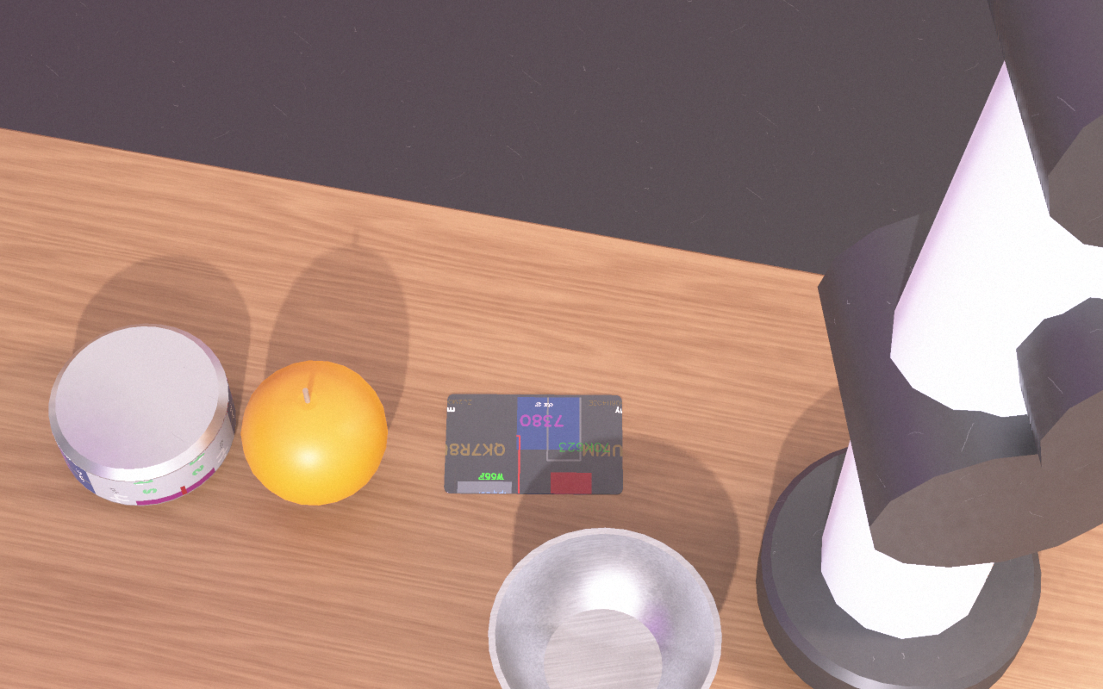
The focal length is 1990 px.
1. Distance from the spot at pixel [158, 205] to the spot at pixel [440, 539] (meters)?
Straight-line distance, the spot at pixel [440, 539] to the spot at pixel [158, 205]: 0.244 metres.
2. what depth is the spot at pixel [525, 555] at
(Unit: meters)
The picture puts the spot at pixel [525, 555] at a depth of 0.939 metres.
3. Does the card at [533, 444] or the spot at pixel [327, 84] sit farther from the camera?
Depth comparison of the card at [533, 444] and the spot at pixel [327, 84]: the farther is the spot at pixel [327, 84].
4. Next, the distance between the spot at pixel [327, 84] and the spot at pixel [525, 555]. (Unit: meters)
The actual distance between the spot at pixel [327, 84] and the spot at pixel [525, 555] is close to 1.041 metres.
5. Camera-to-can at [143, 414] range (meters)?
The z-distance from the camera to the can at [143, 414] is 0.937 metres.
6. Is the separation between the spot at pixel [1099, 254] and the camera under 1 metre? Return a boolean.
True
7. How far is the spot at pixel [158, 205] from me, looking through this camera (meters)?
The estimated depth of the spot at pixel [158, 205] from the camera is 1.038 metres.
